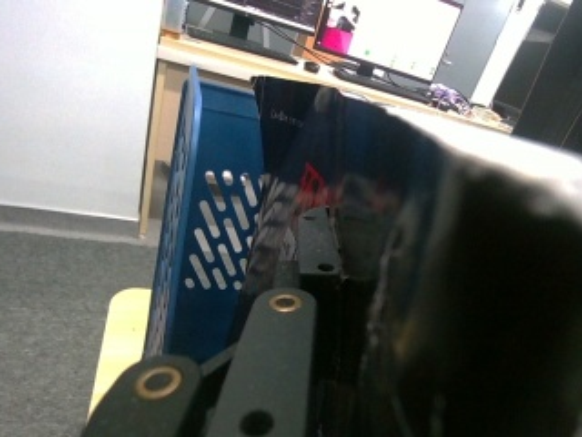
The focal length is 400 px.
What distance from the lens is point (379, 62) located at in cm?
180.8

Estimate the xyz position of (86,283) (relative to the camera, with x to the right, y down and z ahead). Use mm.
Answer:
(-665, 210, 1291)

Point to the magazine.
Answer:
[461,264]

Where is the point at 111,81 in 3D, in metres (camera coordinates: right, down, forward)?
(-0.573, -0.440, 1.269)

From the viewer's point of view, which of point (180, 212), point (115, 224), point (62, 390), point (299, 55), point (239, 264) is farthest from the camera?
point (299, 55)

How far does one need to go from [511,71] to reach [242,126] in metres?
2.50

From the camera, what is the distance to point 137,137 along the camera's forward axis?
4.539 feet

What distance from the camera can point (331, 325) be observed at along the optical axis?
0.09 metres

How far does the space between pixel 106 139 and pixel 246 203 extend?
51.14 inches

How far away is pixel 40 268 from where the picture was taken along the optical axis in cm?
129.0

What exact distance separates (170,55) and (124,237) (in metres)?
0.71

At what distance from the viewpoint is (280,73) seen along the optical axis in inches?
54.34

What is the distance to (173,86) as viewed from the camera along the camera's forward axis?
134.7 cm

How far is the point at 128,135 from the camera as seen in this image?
4.498 feet

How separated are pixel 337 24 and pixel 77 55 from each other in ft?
3.40

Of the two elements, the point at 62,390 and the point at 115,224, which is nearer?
the point at 62,390

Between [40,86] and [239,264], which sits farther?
[40,86]

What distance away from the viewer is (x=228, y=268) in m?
0.27
